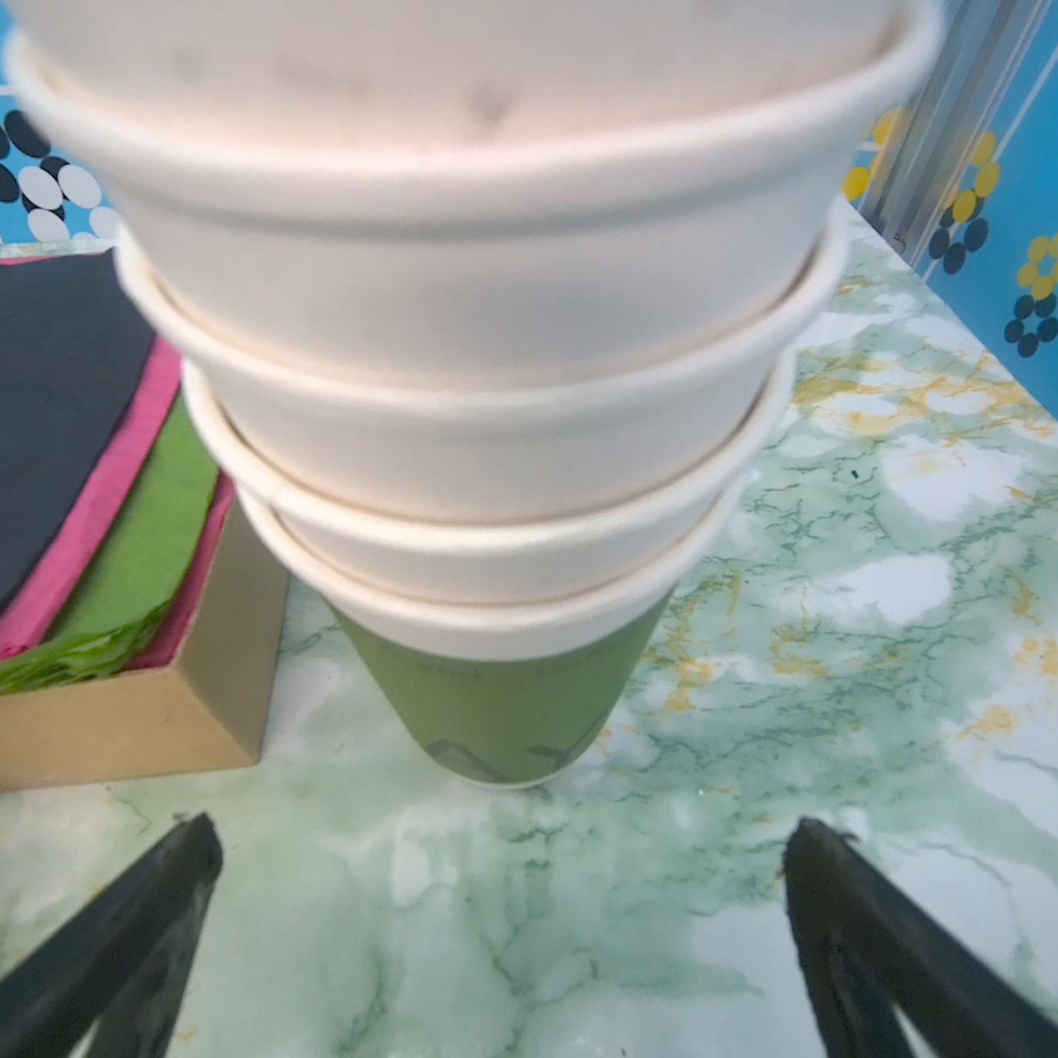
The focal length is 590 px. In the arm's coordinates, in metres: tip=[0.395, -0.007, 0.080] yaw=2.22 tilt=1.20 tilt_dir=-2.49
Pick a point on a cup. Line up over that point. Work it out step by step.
Cup: at (540, 262)
Where the gripper would land: (493, 931)
Error right in the image: about 0.005 m
Error up in the image: about 0.016 m
Image right, in the arm's axes = (cos(yaw), sin(yaw)) = (cos(2.22), sin(2.22)) = (-0.605, 0.797)
Image up, in the arm's axes = (-sin(yaw), cos(yaw)) = (-0.797, -0.605)
Move = error right * image right + error up * image up = 0.005 * (-0.605, 0.797) + 0.016 * (-0.797, -0.605) = (-0.016, -0.006) m
Goal = tip + move = (0.395, -0.007) + (-0.016, -0.006) = (0.379, -0.013) m
Length of the move = sqrt((-0.016)^2 + (-0.006)^2) = 0.017 m
Lined up before the move (within 0.02 m)? 0.017 < 0.02, so yes
